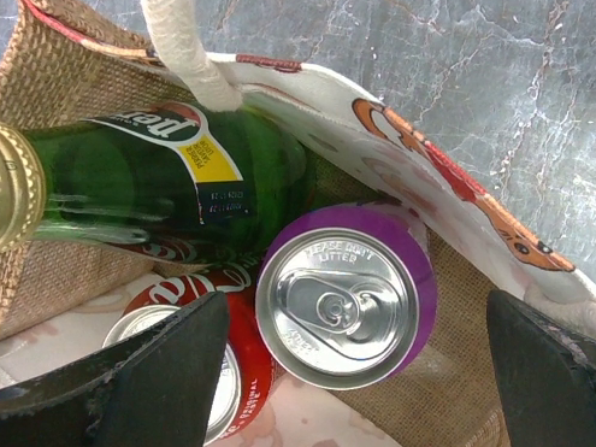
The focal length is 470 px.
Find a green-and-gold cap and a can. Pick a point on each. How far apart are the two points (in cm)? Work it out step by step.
Green-and-gold cap: at (6, 170), depth ~ 9.1 cm
Can: at (346, 288), depth ~ 15.0 cm
Difference across the image ~ 7.1 cm
Depth difference = 15.0 - 9.1 = 5.9 cm
Total distance = sqrt(difference across the image**2 + depth difference**2) = sqrt(7.1**2 + 5.9**2) = 9.2 cm
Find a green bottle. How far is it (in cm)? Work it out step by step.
Location: (175, 182)
Edge pixels: (142, 110), (142, 252)
Span in pixels = 252 - 110 = 142 px
Physical span ~ 4.4 cm
Distance = focal length * physical span / span in pixels = 470 * 4.4 / 142 = 14.6 cm
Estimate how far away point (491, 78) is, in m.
0.244
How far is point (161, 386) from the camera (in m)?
0.098
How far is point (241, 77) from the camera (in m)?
0.124
